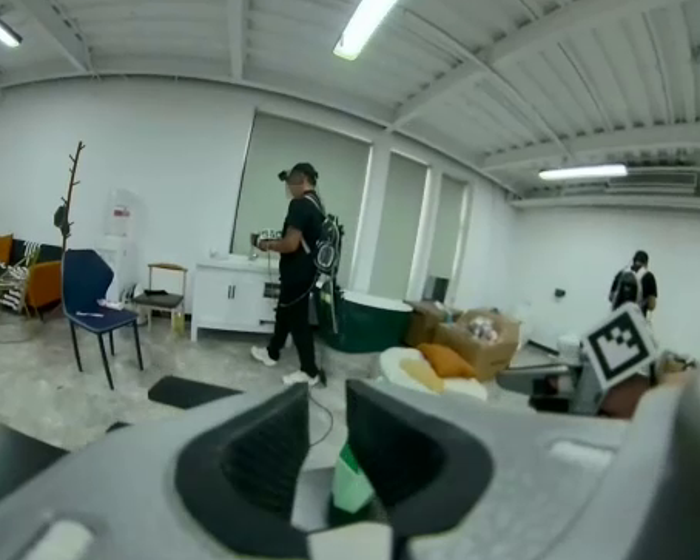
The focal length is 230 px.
**Question:** Report the point-to-point distance between the surface at x=387, y=190 and the surface at x=437, y=315. [feet]
**Answer:** 5.6 feet

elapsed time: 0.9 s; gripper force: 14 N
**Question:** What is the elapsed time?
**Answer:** 0.9 s

**Question:** Tell me if the surface at x=267, y=173 is nearer to the camera than 4 feet. Return a boolean.
**Answer:** false

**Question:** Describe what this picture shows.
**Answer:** A wide-angle view past a gripper's dark jaws shows a white-walled room with furniture and boxes, where two people in dark clothes and backpacks are standing or walking.

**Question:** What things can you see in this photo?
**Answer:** There are two people, chairs, a white cabinet, window blinds, cardboard boxes, cushions, a coat stand and gripper jaws.

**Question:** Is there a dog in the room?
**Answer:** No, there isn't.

